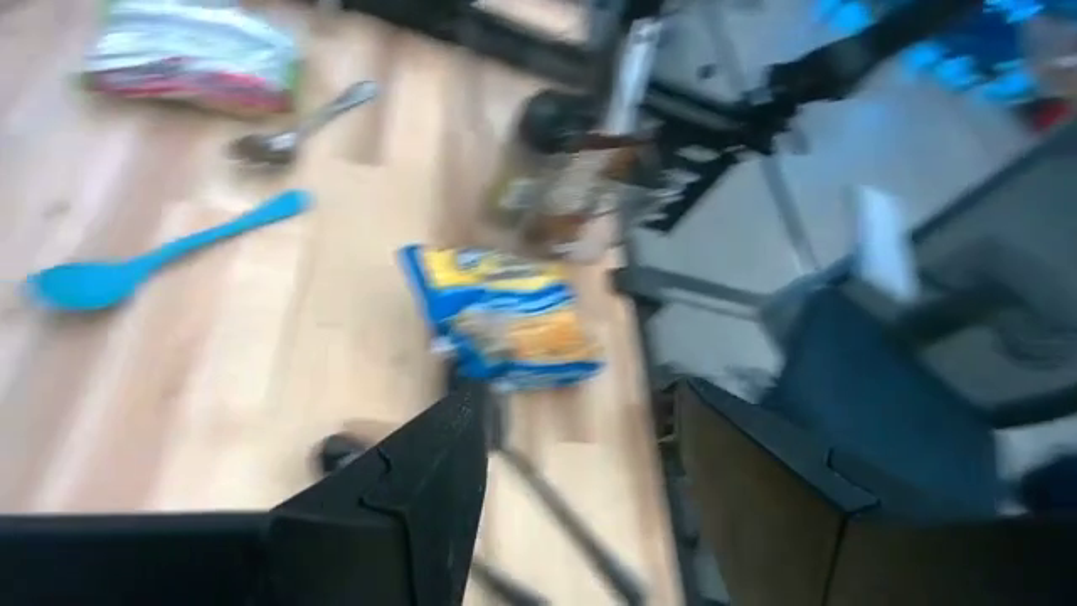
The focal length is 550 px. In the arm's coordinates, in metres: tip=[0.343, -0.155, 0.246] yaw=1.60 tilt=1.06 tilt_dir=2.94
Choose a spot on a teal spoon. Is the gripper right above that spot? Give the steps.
Teal spoon: at (76, 287)
Where the gripper would land: below the image
Error right in the image ≈ -0.206 m
Error up in the image ≈ 0.150 m
Image right, in the arm's axes = (cos(yaw), sin(yaw)) = (cos(1.60), sin(1.60)) = (-0.029, 1.000)
Image up, in the arm's axes = (-sin(yaw), cos(yaw)) = (-1.000, -0.029)
Move = error right × image right + error up × image up = -0.206 × (-0.029, 1.000) + 0.150 × (-1.000, -0.029) = (-0.144, -0.210) m
New position = tip + move = (0.343, -0.155) + (-0.144, -0.210) = (0.199, -0.365) m
Distance to move = √((-0.144)² + (-0.210)²) = 0.255 m
Lined up (within 0.02 m)? 0.255 ≥ 0.02, so no
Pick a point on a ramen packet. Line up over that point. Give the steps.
Ramen packet: at (495, 297)
Where the gripper would land: below the image
Error right in the image ≈ 0.037 m
Error up in the image ≈ 0.195 m
Image right, in the arm's axes = (cos(yaw), sin(yaw)) = (cos(1.60), sin(1.60)) = (-0.029, 1.000)
Image up, in the arm's axes = (-sin(yaw), cos(yaw)) = (-1.000, -0.029)
Move = error right × image right + error up × image up = 0.037 × (-0.029, 1.000) + 0.195 × (-1.000, -0.029) = (-0.196, 0.031) m
New position = tip + move = (0.343, -0.155) + (-0.196, 0.031) = (0.147, -0.124) m
Distance to move = √((-0.196)² + 0.031²) = 0.198 m
Lined up before the move (within 0.02 m)? 0.198 ≥ 0.02, so no
